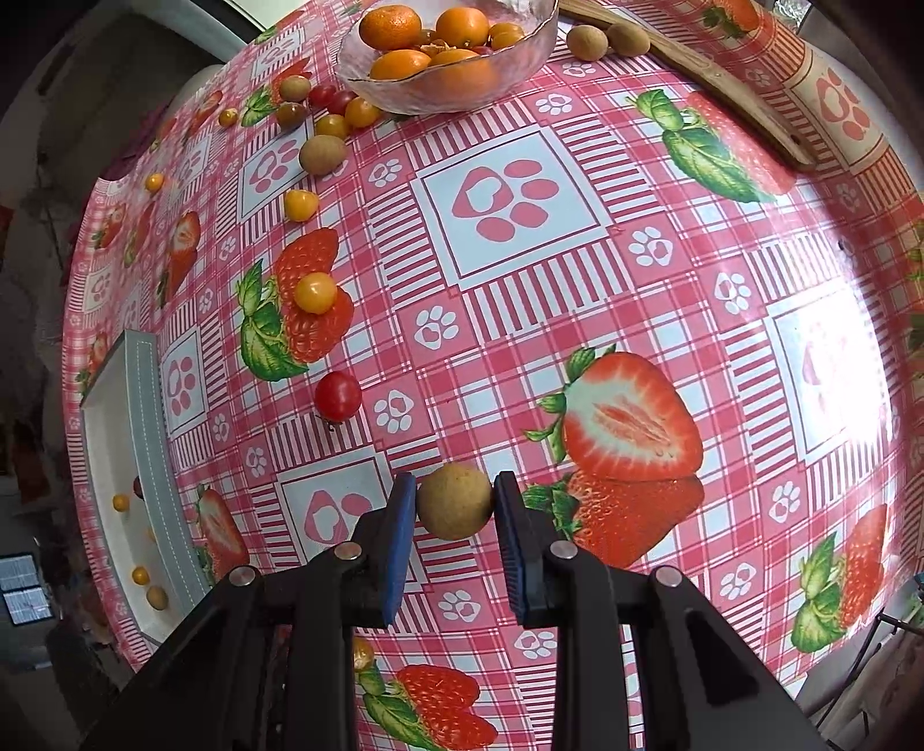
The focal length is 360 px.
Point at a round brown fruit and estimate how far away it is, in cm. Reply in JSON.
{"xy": [322, 155], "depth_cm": 15.6}
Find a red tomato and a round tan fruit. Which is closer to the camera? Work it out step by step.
Red tomato: at (338, 394), depth ≈ 14.6 cm
Round tan fruit: at (454, 496), depth ≈ 11.2 cm
Compare the depths: 11.2 < 14.6
Answer: round tan fruit
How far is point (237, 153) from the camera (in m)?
0.214
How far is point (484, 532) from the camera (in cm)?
14.1
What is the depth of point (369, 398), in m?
0.160
